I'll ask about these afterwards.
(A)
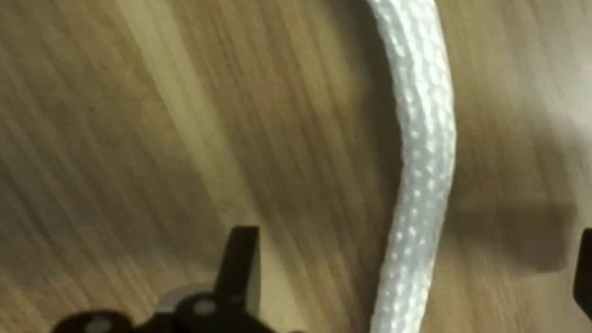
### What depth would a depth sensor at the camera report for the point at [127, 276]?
17.2 cm

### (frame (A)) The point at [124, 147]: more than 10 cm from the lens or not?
yep

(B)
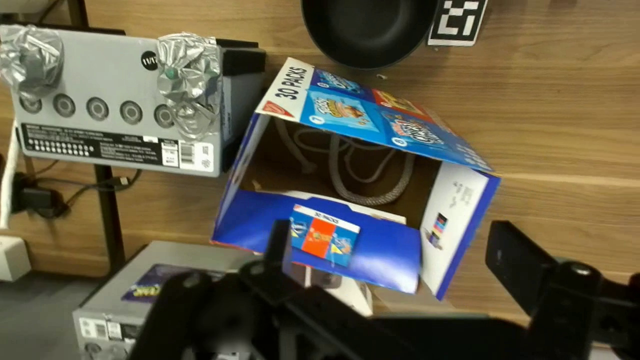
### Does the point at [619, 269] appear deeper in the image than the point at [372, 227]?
yep

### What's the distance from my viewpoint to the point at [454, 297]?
66.9 cm

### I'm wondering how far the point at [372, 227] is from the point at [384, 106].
14.3 cm

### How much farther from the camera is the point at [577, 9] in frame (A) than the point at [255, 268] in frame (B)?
2.9 cm

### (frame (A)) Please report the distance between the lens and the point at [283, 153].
15.8 cm

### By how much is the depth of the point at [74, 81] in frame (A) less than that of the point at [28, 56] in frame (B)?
21.0 cm

